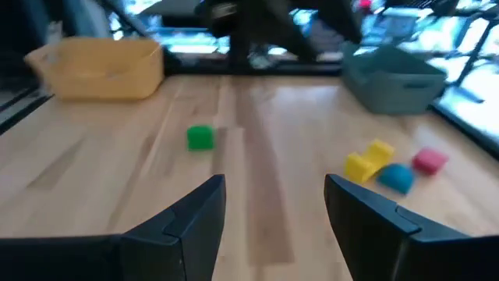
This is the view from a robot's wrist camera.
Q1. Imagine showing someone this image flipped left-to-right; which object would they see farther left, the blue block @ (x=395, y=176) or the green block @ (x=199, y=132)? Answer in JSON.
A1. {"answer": "the blue block"}

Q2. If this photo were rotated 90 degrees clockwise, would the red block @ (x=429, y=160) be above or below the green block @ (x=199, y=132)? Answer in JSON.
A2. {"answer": "below"}

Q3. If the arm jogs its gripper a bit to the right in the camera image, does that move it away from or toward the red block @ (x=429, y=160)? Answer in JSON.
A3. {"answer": "toward"}

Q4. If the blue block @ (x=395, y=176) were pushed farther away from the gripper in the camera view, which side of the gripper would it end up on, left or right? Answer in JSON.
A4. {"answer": "right"}

